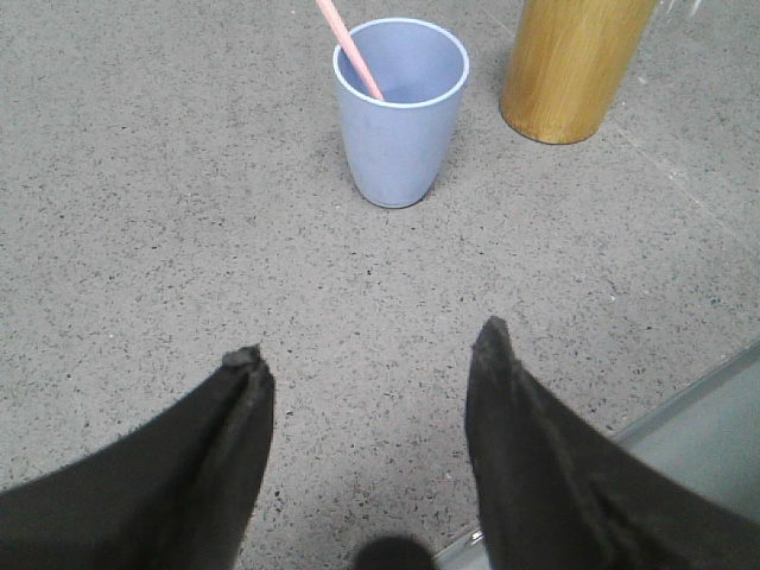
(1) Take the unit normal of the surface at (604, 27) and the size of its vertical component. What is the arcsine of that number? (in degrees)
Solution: 1°
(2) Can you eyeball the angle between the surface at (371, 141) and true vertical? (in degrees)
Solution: 7°
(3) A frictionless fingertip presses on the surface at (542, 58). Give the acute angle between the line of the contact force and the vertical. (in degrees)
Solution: 89°
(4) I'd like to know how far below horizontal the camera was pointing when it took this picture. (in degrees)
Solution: 58°
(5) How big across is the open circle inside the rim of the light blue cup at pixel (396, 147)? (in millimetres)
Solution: 72 millimetres
